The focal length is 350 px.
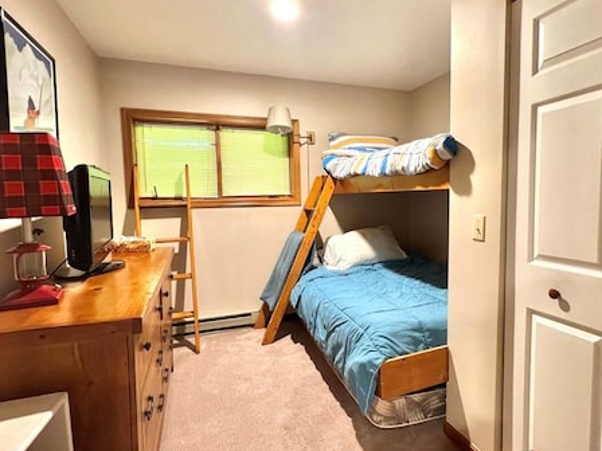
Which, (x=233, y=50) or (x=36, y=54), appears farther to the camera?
(x=233, y=50)

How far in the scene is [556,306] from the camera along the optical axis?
110cm

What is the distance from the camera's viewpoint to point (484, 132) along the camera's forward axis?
1346 millimetres

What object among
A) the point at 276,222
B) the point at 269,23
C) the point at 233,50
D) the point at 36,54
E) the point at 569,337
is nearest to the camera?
the point at 569,337

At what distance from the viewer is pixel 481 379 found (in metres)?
1.42

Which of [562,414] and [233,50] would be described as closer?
[562,414]

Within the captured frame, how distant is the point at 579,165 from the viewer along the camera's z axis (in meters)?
1.00

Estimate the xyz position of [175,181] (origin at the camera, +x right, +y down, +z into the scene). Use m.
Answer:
(-1.07, -0.38, 3.22)

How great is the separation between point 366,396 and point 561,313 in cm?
87

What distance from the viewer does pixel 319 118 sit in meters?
3.37

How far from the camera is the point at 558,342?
3.63 ft

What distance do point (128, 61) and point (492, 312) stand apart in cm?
319

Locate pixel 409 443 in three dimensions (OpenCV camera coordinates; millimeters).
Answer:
(542, 1081, 1674)

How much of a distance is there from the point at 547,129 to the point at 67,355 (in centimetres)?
167

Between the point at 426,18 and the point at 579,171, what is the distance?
5.23 ft

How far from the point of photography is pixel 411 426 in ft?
5.92

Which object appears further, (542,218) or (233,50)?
(233,50)

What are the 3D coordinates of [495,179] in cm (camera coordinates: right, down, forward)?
(77, -18, 130)

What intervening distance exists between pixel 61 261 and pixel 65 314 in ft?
3.18

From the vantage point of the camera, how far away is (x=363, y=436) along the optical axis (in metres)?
1.75

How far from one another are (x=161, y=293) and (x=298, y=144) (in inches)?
76.5

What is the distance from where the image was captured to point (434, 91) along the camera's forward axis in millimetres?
3204

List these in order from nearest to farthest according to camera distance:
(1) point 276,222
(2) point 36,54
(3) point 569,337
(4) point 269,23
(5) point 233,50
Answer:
(3) point 569,337 < (2) point 36,54 < (4) point 269,23 < (5) point 233,50 < (1) point 276,222
